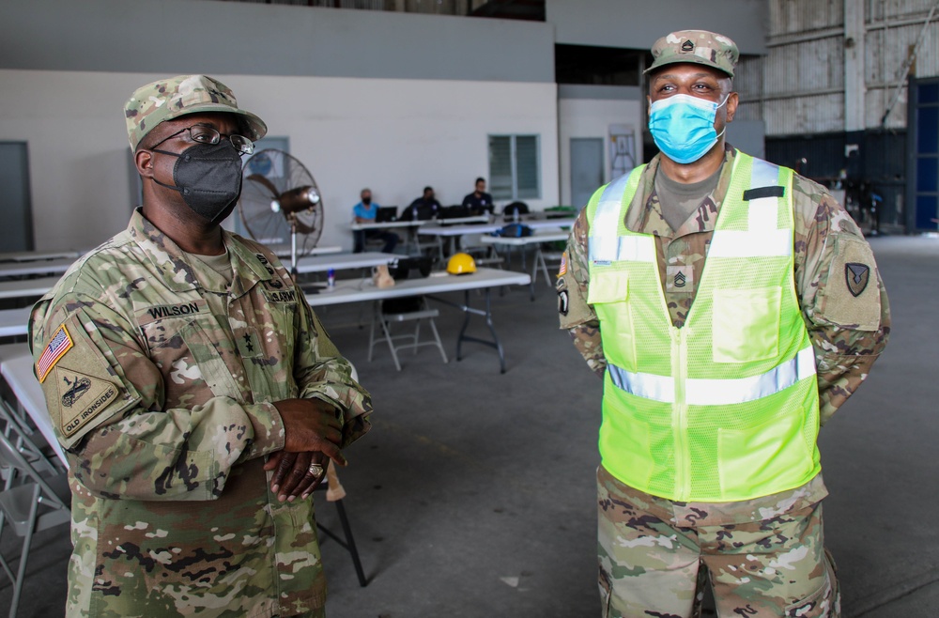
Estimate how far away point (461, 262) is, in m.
6.234
